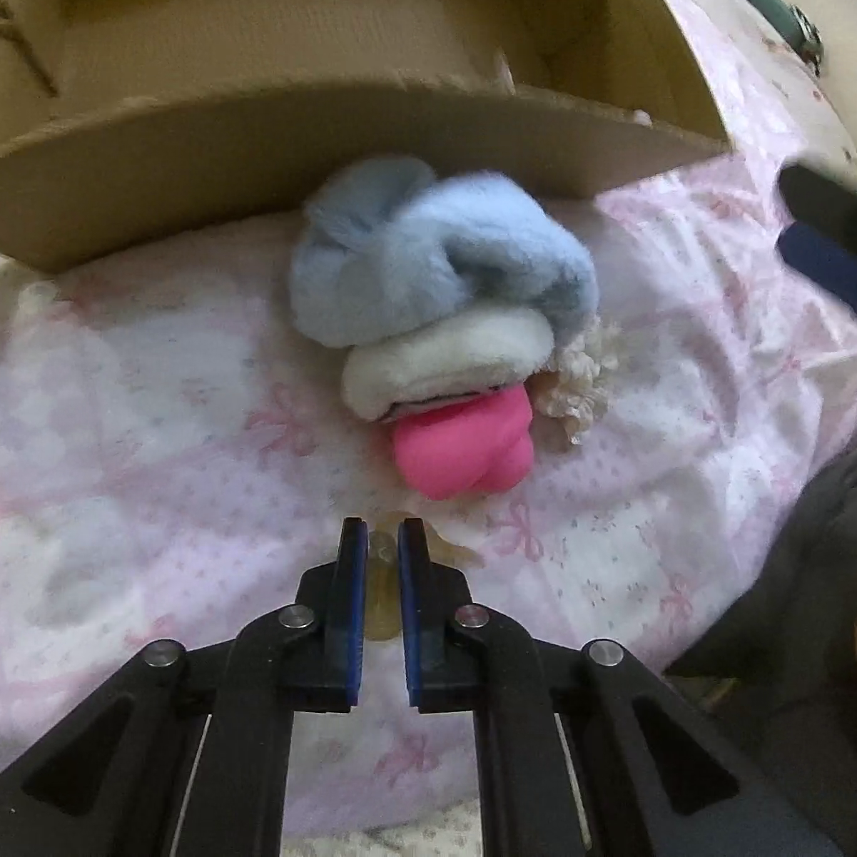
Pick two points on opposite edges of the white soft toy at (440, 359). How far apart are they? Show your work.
Actual size ≈ 6.2 cm
Edge pixels: (342, 388), (551, 328)
Size in the image = √((551 − 342)² + (388 − 328)²) = 217 px
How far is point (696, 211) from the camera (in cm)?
20.6
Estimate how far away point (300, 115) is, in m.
0.084
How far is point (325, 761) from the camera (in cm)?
11.0
